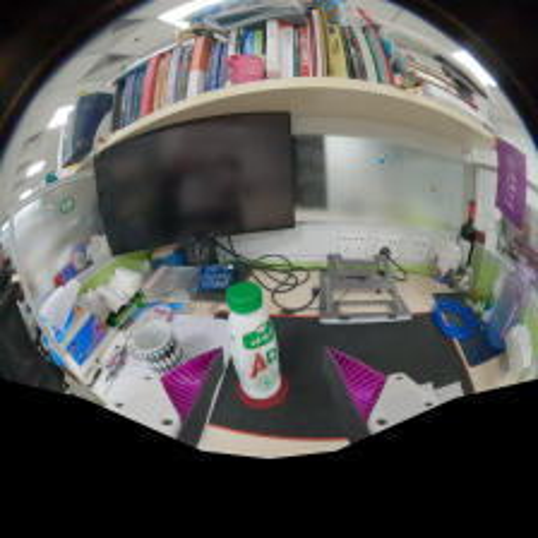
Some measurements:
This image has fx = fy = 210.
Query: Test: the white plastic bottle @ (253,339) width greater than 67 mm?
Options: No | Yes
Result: No
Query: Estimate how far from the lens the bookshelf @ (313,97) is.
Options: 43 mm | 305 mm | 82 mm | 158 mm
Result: 305 mm
